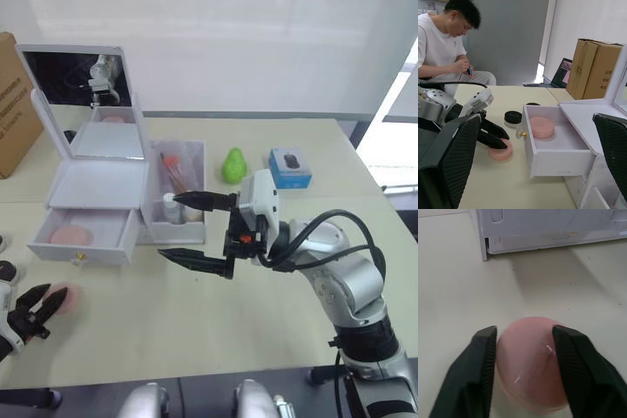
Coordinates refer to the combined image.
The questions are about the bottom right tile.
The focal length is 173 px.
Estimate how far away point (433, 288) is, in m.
0.15
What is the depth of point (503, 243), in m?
0.16
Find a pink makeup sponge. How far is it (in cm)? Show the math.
Pixel: (530, 365)
Opposite edges: (497, 368), (557, 362)
Size in pixels = sqrt((557 - 497)**2 + (368 - 362)**2) = 60 px
True size ~ 3.0 cm
Depth = focal length * true size / size in pixels = 173 * 3.0 / 60 = 8.7 cm
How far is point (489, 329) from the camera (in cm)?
8.7
